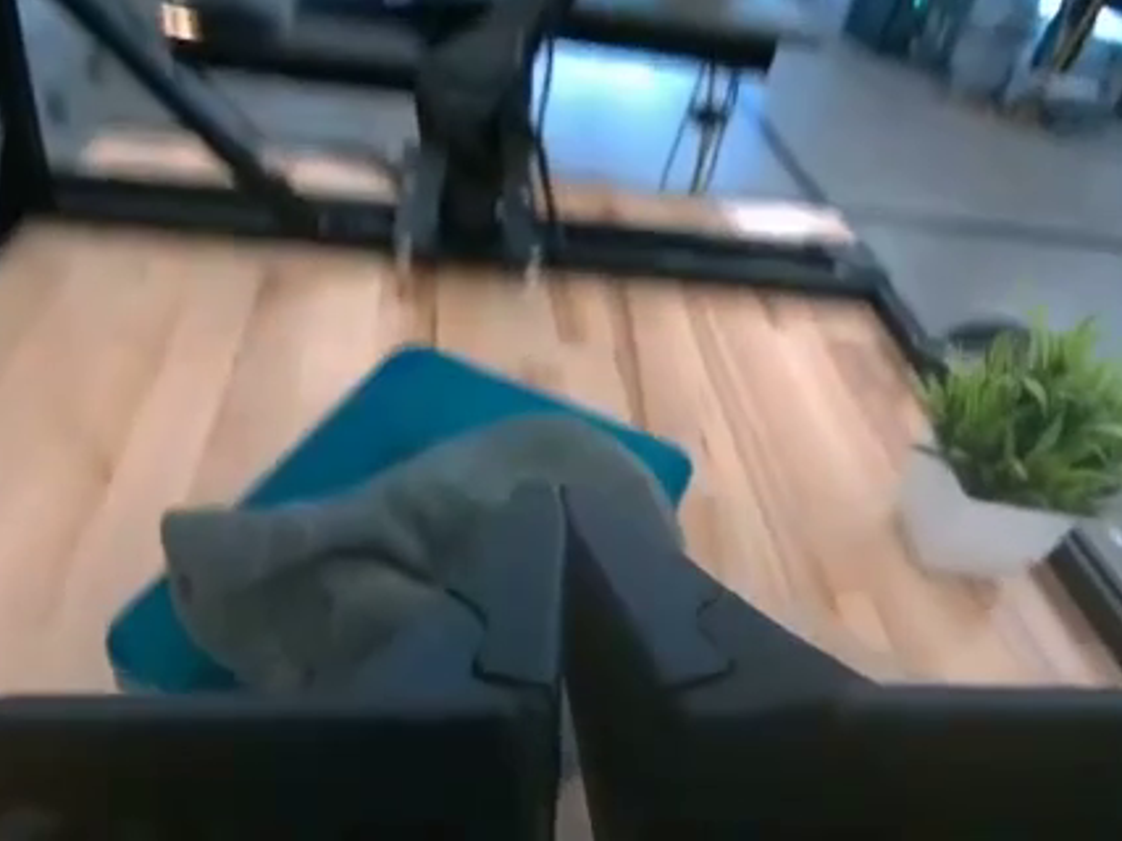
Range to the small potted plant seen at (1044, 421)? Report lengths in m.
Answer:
About 0.439 m
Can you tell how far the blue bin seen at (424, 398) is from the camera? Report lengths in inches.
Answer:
About 19.4 in
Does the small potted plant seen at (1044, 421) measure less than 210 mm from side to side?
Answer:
Yes
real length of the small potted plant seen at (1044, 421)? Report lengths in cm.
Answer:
About 14.8 cm
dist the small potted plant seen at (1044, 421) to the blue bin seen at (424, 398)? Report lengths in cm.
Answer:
About 33.0 cm
